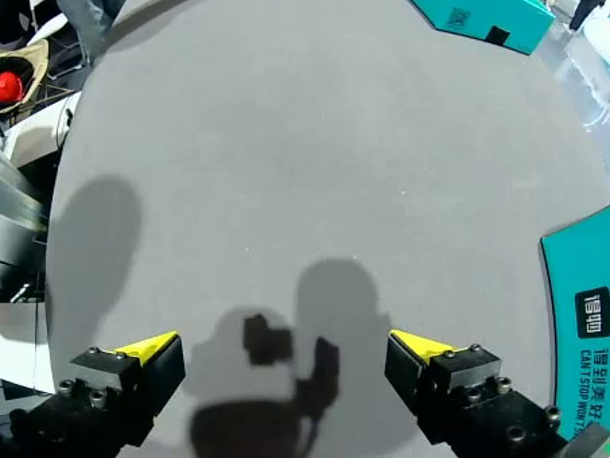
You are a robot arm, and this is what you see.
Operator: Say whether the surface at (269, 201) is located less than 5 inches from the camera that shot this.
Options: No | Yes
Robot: No
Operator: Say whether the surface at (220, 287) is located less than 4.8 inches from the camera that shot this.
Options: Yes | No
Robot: No
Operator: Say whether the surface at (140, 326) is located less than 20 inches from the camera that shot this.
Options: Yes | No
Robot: Yes
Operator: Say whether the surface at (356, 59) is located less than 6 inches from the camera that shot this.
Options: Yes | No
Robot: No
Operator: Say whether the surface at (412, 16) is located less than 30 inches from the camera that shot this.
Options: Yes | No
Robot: Yes
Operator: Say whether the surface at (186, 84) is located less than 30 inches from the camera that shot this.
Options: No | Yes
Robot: Yes
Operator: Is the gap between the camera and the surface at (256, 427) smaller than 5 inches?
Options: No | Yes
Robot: No
